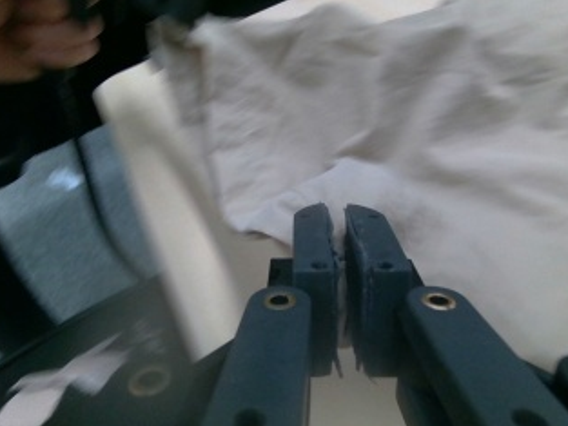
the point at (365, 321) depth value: 3.1 in
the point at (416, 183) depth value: 9.1 in
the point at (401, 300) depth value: 3.0 in
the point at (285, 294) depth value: 2.9 in
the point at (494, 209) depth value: 8.2 in
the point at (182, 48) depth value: 9.5 in
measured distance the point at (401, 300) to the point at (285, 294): 0.9 in
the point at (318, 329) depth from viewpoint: 3.0 in
